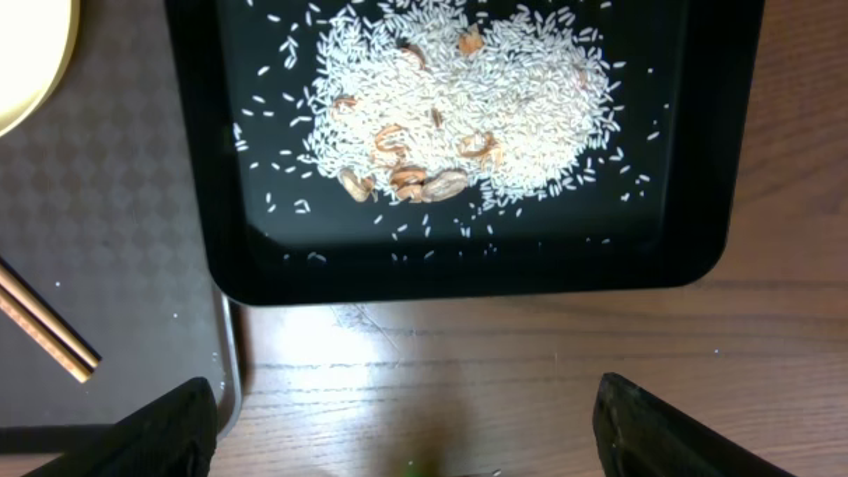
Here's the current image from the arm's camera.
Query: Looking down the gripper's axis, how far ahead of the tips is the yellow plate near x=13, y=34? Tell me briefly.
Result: The yellow plate: 191 mm.
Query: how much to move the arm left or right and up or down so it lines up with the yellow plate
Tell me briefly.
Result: Roughly 204 mm left and 76 mm up.
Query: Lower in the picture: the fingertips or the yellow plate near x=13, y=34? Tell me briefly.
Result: The fingertips are lower in the picture.
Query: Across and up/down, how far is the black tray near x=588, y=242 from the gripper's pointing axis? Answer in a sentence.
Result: It's 115 mm right and 39 mm down in the gripper's frame.
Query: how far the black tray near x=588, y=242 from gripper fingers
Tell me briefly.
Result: My estimate: 218 mm.
